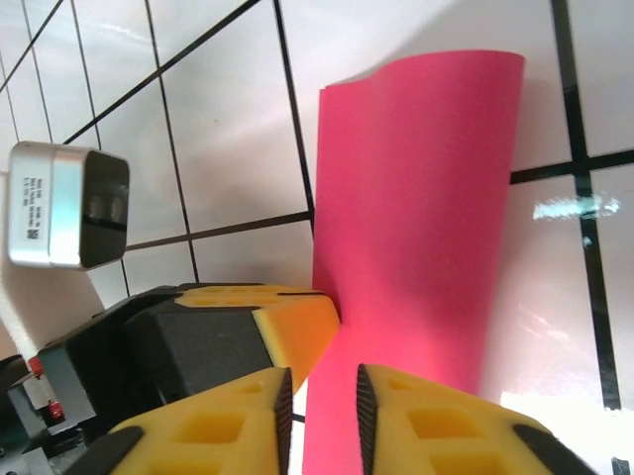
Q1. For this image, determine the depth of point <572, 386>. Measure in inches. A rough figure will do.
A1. 5in

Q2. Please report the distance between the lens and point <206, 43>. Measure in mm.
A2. 200mm

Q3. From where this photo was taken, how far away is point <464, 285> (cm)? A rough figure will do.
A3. 13cm

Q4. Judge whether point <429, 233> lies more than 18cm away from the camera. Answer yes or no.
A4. no

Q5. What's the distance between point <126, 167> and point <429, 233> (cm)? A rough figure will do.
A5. 13cm

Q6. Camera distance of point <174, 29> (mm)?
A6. 216mm

